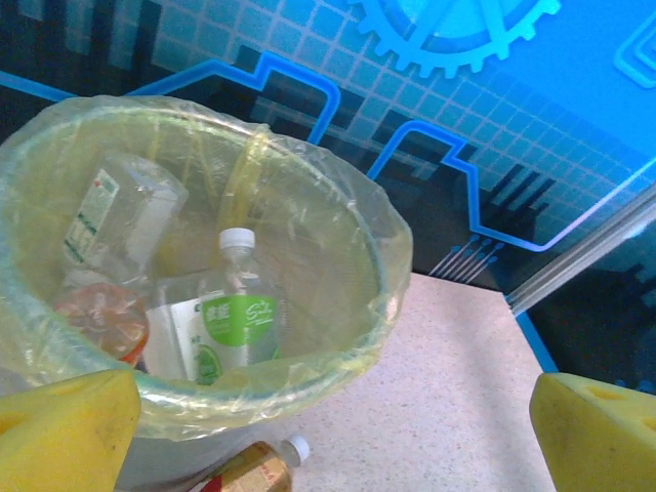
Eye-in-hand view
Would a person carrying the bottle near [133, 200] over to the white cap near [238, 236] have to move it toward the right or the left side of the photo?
Right.
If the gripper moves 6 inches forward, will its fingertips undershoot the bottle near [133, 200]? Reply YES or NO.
YES.
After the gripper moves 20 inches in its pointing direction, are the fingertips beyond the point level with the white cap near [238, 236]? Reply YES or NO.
YES.
